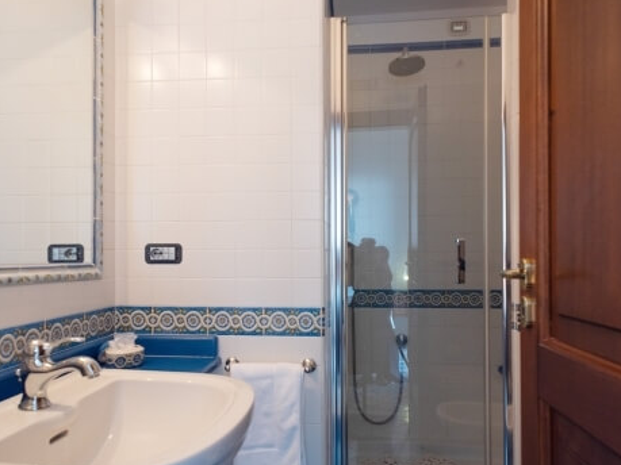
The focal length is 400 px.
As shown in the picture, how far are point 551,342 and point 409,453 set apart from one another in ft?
5.29

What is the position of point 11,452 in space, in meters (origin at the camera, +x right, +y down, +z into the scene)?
(-0.53, 0.39, 0.67)

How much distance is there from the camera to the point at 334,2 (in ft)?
7.15

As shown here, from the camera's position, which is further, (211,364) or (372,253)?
(372,253)

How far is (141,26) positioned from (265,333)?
1231 mm

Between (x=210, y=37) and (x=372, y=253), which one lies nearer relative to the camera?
(x=210, y=37)

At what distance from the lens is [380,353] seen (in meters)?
2.19

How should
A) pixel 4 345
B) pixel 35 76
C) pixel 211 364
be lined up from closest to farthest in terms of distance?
pixel 4 345 < pixel 35 76 < pixel 211 364

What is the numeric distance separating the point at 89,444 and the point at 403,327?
1677 mm

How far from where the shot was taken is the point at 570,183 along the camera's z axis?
73 centimetres

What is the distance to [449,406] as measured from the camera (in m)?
2.13

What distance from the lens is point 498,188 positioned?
6.08 feet

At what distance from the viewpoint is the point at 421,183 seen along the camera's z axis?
7.30 ft

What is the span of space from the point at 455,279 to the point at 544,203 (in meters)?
1.41

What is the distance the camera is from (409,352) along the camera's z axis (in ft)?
7.20

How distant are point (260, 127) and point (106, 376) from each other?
3.13 feet

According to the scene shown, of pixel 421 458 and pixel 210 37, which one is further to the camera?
pixel 421 458

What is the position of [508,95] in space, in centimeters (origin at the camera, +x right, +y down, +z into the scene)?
(79, -55, 171)

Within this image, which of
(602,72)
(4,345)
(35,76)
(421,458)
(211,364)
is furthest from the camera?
(421,458)

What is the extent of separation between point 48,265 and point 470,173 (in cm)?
188

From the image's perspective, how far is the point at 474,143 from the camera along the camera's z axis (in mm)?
2073

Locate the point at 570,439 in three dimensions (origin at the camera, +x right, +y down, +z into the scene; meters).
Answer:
(0.45, 0.36, 0.71)

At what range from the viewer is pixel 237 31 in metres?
1.51
